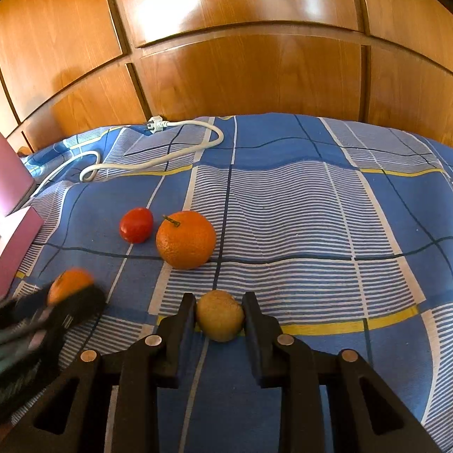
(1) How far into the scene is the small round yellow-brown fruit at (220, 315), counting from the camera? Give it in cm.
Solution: The camera is 10.1 cm from the small round yellow-brown fruit at (220, 315).
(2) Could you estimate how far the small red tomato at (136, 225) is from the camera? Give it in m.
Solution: The camera is 0.158 m from the small red tomato at (136, 225).
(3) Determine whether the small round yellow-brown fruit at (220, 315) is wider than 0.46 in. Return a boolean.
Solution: true
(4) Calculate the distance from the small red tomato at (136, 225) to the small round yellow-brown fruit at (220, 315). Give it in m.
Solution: The distance is about 0.098 m.
